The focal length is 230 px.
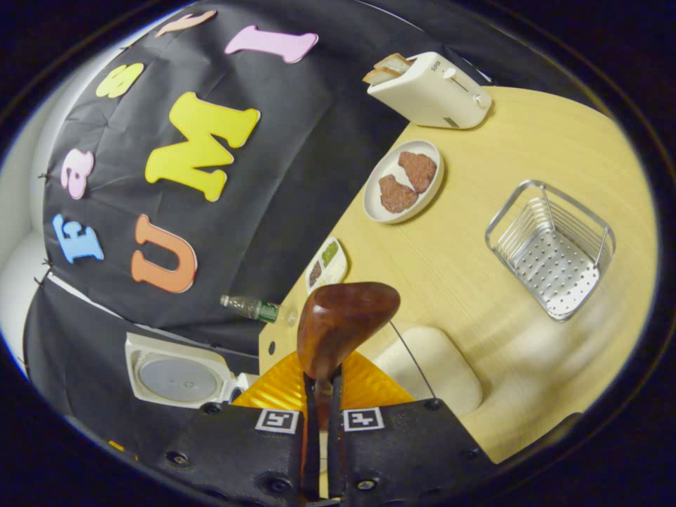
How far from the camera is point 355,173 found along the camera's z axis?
2.185 ft

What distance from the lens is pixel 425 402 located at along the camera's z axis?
2.58 inches

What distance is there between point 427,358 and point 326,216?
0.591 m

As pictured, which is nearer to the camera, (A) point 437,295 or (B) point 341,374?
(B) point 341,374

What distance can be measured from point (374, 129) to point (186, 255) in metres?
0.811

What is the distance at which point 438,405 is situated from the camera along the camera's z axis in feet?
0.206

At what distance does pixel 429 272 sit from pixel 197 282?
81.1cm

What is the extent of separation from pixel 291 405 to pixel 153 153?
86.0cm

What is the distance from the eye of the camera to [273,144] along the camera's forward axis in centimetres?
58.0

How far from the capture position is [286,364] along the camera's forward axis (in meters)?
0.113

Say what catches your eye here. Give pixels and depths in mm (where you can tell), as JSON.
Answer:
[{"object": "wooden spoon", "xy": [346, 320], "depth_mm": 74}, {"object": "wire chopstick holder", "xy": [550, 251]}, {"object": "pale rounded container", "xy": [438, 370], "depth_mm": 204}, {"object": "white toaster", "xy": [431, 88]}, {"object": "small divided dish", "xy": [327, 263], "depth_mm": 557}]

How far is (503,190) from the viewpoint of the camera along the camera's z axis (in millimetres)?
231

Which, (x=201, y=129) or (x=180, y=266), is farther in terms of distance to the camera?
(x=180, y=266)

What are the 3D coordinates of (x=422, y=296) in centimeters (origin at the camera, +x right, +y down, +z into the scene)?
(12.0, 6.7, 29.7)

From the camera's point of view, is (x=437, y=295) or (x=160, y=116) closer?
(x=437, y=295)

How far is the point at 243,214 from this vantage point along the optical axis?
0.680 m

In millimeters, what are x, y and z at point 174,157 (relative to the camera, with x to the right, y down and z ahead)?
(-519, -363, 526)

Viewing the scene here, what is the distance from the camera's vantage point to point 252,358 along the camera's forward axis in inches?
36.49
